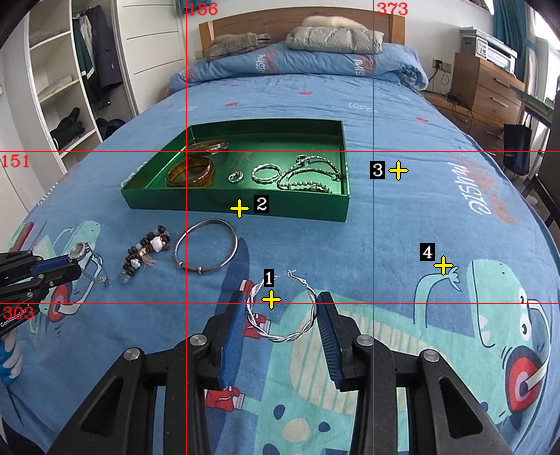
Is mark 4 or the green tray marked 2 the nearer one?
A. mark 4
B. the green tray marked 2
A
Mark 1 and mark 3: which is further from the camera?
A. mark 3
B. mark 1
A
